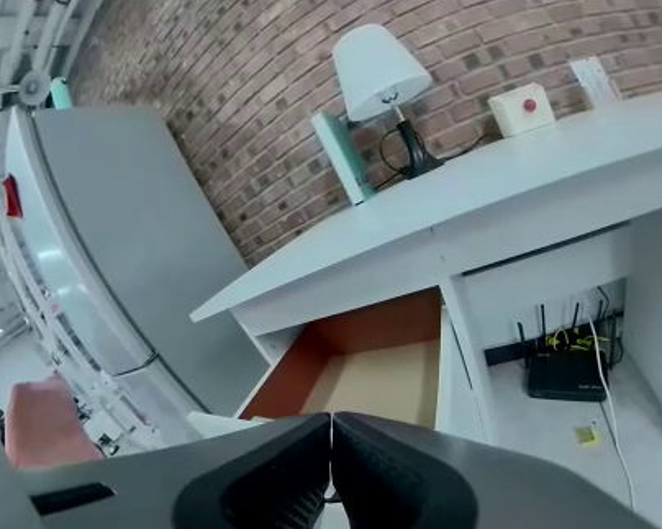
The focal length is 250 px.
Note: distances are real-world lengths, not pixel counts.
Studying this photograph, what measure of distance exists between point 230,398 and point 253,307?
0.49m

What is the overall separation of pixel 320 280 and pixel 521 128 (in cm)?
55.6

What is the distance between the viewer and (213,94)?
2.500 ft

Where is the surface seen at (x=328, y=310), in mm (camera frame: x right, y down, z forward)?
(-3, 57, 302)

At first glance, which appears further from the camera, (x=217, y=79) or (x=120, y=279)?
(x=217, y=79)

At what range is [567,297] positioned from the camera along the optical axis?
56.7cm

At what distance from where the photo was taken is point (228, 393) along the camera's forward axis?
2.144 feet

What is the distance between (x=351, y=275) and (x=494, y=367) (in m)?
0.82

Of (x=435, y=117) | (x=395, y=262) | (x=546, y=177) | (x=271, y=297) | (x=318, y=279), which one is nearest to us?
(x=546, y=177)

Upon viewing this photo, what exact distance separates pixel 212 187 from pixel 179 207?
0.661 ft

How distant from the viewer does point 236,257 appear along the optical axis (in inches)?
35.38

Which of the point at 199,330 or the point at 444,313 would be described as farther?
the point at 199,330

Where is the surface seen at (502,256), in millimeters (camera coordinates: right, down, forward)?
(165, -11, 211)

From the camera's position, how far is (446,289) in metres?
0.24

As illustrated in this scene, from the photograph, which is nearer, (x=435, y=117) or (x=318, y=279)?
(x=318, y=279)

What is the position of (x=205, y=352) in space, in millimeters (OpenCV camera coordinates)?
(-368, 252, 651)

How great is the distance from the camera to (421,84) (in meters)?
0.47

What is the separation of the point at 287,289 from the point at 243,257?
766 millimetres

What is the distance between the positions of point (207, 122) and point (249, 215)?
390 mm

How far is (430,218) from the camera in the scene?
0.535 feet

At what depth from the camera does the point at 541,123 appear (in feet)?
1.33

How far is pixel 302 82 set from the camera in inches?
26.35

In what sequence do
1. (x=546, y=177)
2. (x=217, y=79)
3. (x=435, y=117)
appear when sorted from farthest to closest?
(x=217, y=79) > (x=435, y=117) > (x=546, y=177)
